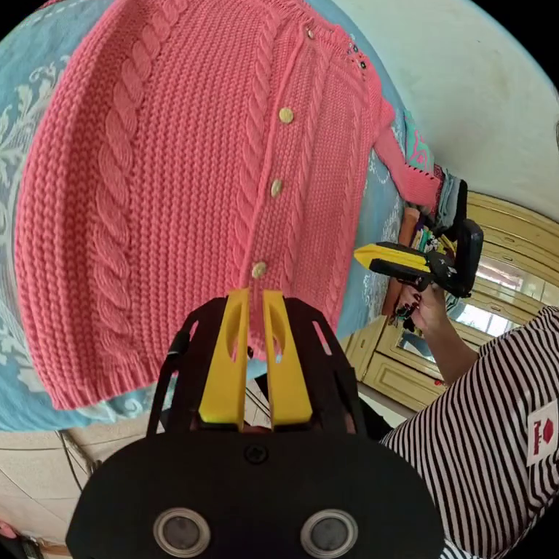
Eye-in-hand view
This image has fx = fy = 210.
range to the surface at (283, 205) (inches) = 10.2
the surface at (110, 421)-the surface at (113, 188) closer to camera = surface at (113, 188)
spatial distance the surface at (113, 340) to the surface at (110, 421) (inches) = 5.0
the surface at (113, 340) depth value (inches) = 5.4
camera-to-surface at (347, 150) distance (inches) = 14.1
